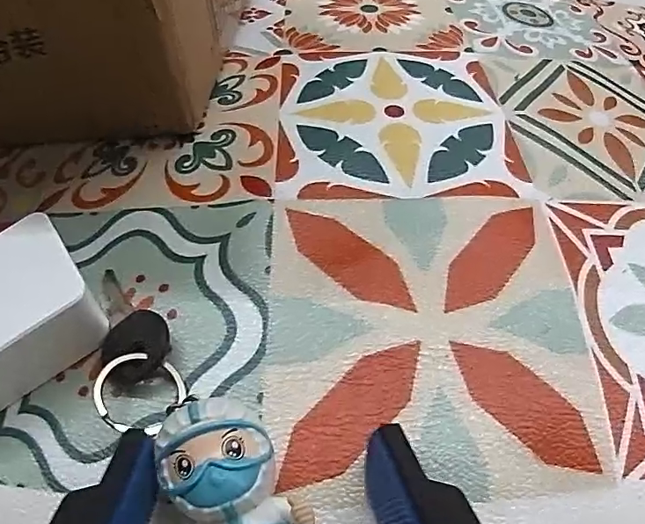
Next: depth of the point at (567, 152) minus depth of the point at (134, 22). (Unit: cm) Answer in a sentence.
The point at (567, 152) sits deeper in the scene than the point at (134, 22), by 3.4 cm.
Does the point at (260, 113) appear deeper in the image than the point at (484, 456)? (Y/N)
Y.
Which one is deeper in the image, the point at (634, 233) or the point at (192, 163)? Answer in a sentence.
When the point at (192, 163) and the point at (634, 233) are compared by camera distance, the farther is the point at (192, 163).
